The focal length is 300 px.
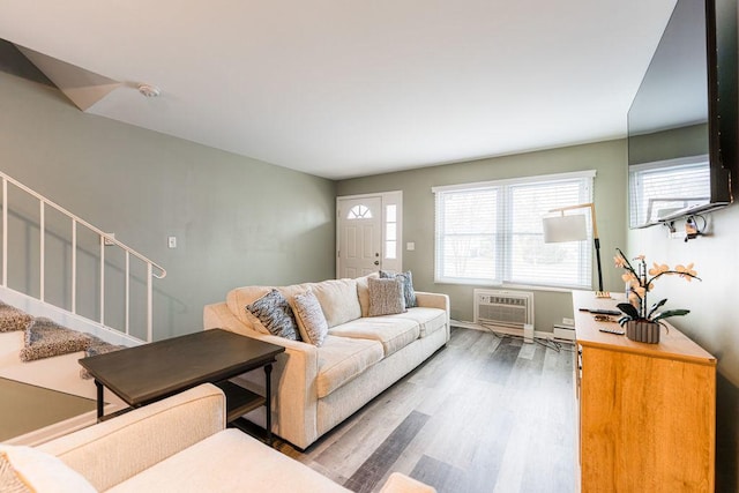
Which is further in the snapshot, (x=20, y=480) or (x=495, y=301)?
(x=495, y=301)

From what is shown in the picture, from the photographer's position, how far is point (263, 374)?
6.31 ft

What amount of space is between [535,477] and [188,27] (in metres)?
3.14

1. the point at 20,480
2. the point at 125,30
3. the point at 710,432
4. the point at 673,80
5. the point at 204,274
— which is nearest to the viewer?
the point at 20,480

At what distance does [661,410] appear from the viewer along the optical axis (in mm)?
1155

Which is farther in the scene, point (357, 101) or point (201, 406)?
point (357, 101)

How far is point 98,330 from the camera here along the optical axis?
2.56m

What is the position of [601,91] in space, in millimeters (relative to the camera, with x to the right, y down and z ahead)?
(1857, -1241, 2432)

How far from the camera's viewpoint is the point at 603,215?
11.7 feet

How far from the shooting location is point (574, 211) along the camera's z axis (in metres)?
3.75

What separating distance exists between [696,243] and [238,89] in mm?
2992

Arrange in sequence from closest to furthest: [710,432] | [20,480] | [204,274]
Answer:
[20,480], [710,432], [204,274]

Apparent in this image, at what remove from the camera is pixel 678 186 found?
1.35 metres

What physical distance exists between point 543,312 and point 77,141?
5338mm

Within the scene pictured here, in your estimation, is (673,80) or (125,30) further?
(125,30)

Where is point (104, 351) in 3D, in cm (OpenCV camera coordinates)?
(-181, 72, 207)

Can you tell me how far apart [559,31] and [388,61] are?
1.01 m

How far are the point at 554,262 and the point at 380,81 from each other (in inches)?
122

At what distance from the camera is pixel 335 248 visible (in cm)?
575

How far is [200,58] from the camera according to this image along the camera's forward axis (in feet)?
6.62

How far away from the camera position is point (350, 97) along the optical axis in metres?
2.54

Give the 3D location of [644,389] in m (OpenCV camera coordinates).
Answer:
(1.08, 0.56, 1.18)

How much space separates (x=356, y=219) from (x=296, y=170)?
1.35 m
